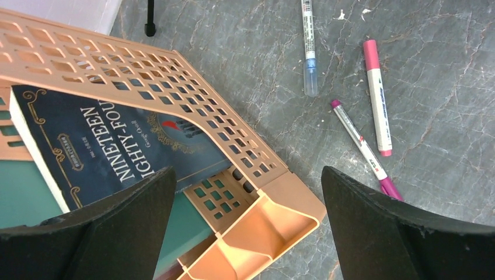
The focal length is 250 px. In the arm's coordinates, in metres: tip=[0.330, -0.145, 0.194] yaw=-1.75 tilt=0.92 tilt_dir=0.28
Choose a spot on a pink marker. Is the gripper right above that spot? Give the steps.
Pink marker: at (382, 128)
Spot straight below the gripper: (325, 144)
Gap right in the picture ≈ 0.061 m
Gap up in the picture ≈ 0.020 m
Picture right, in the arm's axes = (cos(yaw), sin(yaw)) = (cos(-1.75), sin(-1.75)) = (-0.178, -0.984)
Picture up, in the arm's axes = (-sin(yaw), cos(yaw)) = (0.984, -0.178)
Move = gap right * picture right + gap up * picture up = 0.061 * (-0.178, -0.984) + 0.020 * (0.984, -0.178) = (0.009, -0.064) m
New position = tip + move = (0.330, -0.145) + (0.009, -0.064) = (0.339, -0.209) m
Distance to move = sqrt(0.009^2 + (-0.064)^2) = 0.065 m
Lined up (within 0.02 m)? 0.065 >= 0.02, so no
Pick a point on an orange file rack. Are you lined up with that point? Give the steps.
Orange file rack: at (262, 210)
Spot straight below the gripper: (325, 144)
Gap right in the picture ≈ -0.085 m
Gap up in the picture ≈ -0.096 m
Picture right, in the arm's axes = (cos(yaw), sin(yaw)) = (cos(-1.75), sin(-1.75)) = (-0.178, -0.984)
Picture up, in the arm's axes = (-sin(yaw), cos(yaw)) = (0.984, -0.178)
Move = gap right * picture right + gap up * picture up = -0.085 * (-0.178, -0.984) + (-0.096) * (0.984, -0.178) = (-0.079, 0.101) m
New position = tip + move = (0.330, -0.145) + (-0.079, 0.101) = (0.251, -0.044) m
Distance to move = sqrt((-0.079)^2 + 0.101^2) = 0.128 m
Lined up (within 0.02 m)? 0.128 >= 0.02, so no
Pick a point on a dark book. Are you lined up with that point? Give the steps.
Dark book: at (100, 144)
Spot straight below the gripper: (325, 144)
Gap right in the picture ≈ -0.167 m
Gap up in the picture ≈ 0.008 m
Picture right, in the arm's axes = (cos(yaw), sin(yaw)) = (cos(-1.75), sin(-1.75)) = (-0.178, -0.984)
Picture up, in the arm's axes = (-sin(yaw), cos(yaw)) = (0.984, -0.178)
Move = gap right * picture right + gap up * picture up = -0.167 * (-0.178, -0.984) + 0.008 * (0.984, -0.178) = (0.038, 0.163) m
New position = tip + move = (0.330, -0.145) + (0.038, 0.163) = (0.368, 0.018) m
Distance to move = sqrt(0.038^2 + 0.163^2) = 0.167 m
Lined up (within 0.02 m)? 0.167 >= 0.02, so no
